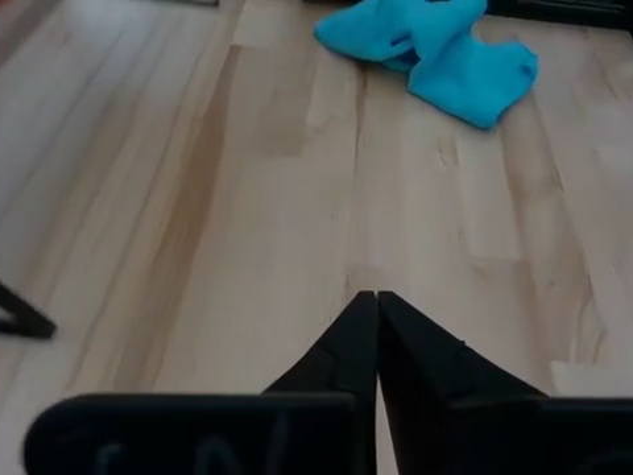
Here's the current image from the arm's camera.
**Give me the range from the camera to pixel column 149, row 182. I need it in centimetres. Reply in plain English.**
The depth of pixel column 149, row 182 is 35.0 cm.

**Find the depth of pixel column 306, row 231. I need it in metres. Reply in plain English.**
In camera coordinates, pixel column 306, row 231 has a depth of 0.328 m.

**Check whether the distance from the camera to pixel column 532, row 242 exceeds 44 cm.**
No.

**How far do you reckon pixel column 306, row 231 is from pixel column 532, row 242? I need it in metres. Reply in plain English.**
The distance of pixel column 306, row 231 from pixel column 532, row 242 is about 0.179 m.

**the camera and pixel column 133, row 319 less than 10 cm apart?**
No.

